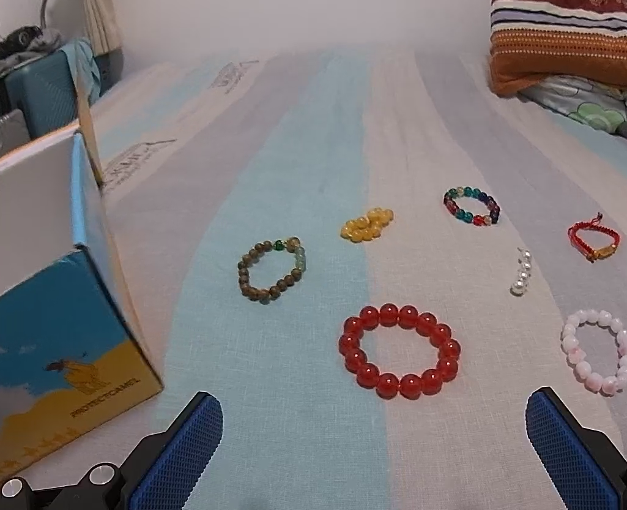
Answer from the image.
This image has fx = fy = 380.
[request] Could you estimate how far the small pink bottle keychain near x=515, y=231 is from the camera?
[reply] not in this picture
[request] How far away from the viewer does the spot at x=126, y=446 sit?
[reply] 19.1 cm
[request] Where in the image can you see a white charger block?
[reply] not in the image
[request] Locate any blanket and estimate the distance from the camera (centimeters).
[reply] x=615, y=45, 55.1 cm
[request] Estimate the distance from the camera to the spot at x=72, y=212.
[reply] 17.7 cm
